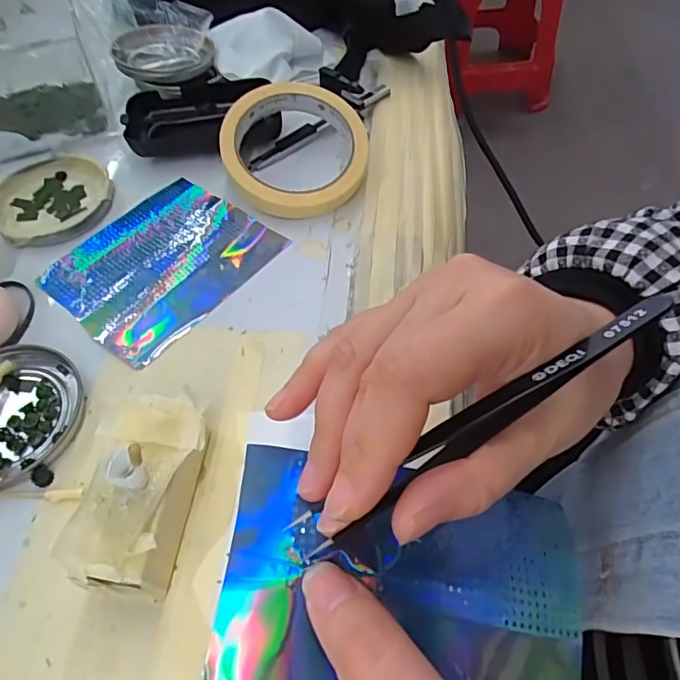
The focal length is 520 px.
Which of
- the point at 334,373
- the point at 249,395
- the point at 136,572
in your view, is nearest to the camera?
the point at 334,373

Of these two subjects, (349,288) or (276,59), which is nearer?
(349,288)

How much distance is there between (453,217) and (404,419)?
9.37 inches

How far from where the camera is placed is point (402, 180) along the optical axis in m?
0.357

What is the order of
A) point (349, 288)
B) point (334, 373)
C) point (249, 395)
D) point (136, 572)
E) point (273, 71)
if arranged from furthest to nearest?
point (273, 71)
point (349, 288)
point (249, 395)
point (136, 572)
point (334, 373)

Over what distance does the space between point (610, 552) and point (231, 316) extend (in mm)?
220

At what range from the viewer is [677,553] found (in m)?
0.180

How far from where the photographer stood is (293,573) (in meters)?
0.157

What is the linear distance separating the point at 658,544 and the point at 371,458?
125mm

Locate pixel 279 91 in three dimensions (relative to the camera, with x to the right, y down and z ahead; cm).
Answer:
(-4.2, -17.1, 36.1)

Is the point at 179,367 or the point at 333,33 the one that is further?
the point at 333,33

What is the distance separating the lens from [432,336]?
0.145 meters

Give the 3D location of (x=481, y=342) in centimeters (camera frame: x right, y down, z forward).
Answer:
(3.8, 0.1, 14.1)

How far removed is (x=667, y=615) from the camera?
6.73 inches

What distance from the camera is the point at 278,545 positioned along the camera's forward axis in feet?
0.533

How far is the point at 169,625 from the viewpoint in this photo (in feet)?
0.713

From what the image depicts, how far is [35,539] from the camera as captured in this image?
239 mm

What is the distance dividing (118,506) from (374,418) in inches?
5.20

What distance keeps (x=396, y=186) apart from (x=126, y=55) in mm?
249

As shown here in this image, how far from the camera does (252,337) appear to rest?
29.7cm

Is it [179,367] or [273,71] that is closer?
[179,367]

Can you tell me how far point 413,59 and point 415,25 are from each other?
0.111 ft

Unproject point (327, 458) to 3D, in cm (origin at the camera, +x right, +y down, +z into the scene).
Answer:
(-0.4, 3.8, 17.0)
